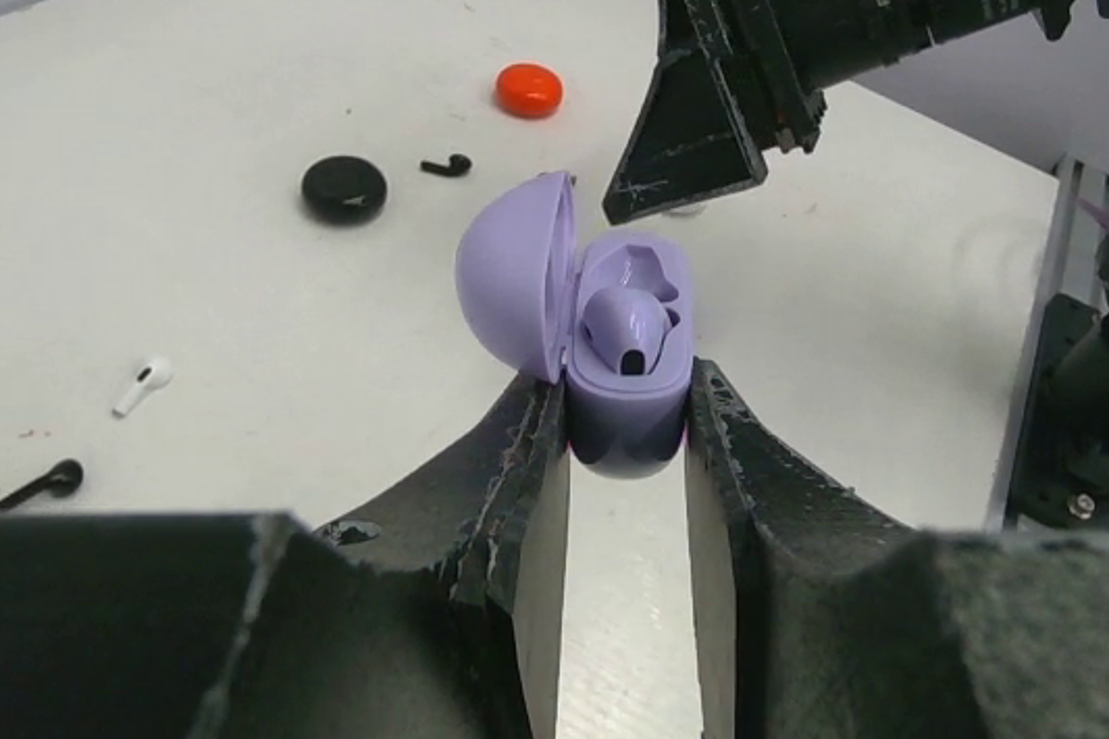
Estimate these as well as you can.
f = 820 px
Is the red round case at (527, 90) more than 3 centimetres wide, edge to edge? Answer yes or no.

Yes.

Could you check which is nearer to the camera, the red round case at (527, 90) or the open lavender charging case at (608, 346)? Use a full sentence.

Comparing how far the red round case at (527, 90) and the open lavender charging case at (608, 346) are from the camera, the nearer is the open lavender charging case.

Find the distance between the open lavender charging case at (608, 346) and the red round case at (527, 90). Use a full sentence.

The distance from the open lavender charging case at (608, 346) to the red round case at (527, 90) is 48.7 centimetres.

